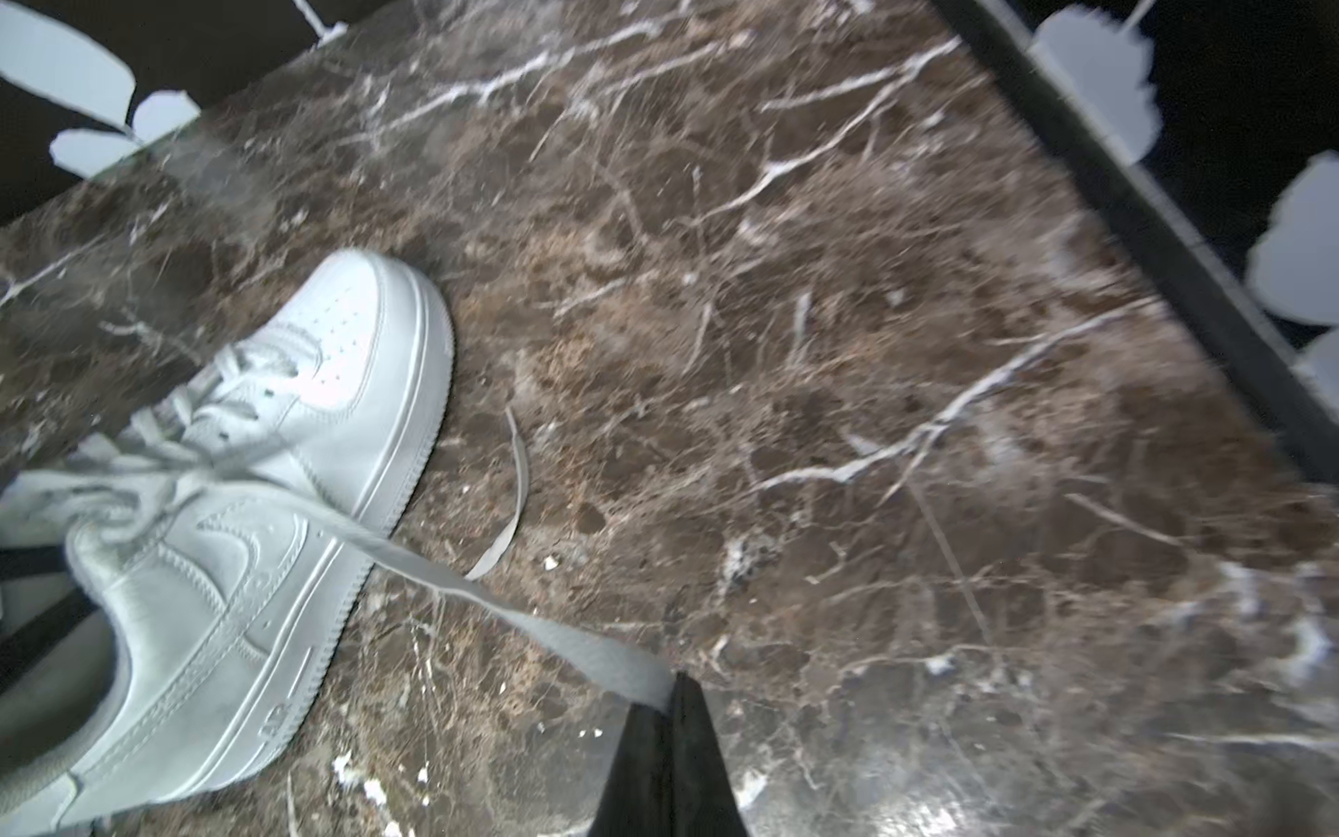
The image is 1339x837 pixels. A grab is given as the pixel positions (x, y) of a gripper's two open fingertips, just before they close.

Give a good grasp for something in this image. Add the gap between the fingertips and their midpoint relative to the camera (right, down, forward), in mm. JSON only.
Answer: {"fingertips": [[594, 738], [623, 584]], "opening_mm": 65, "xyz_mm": [-26, 103, 227]}

